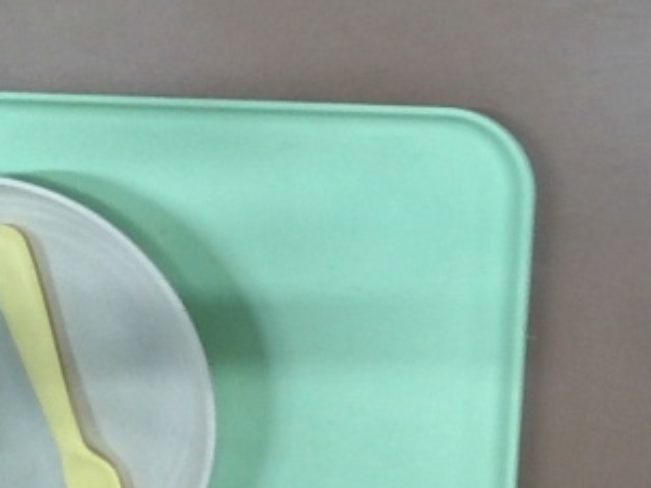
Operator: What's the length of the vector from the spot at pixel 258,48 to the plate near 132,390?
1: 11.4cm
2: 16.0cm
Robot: 2: 16.0cm
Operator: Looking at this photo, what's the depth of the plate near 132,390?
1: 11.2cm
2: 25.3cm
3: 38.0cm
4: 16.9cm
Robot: 3: 38.0cm
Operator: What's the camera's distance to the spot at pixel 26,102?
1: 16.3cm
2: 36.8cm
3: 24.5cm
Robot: 2: 36.8cm
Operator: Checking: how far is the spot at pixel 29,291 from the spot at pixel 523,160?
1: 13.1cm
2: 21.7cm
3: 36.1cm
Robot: 2: 21.7cm
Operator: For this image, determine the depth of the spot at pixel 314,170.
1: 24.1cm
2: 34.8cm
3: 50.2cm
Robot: 2: 34.8cm
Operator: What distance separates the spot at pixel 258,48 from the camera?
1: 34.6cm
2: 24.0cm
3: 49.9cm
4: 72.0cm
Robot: 1: 34.6cm
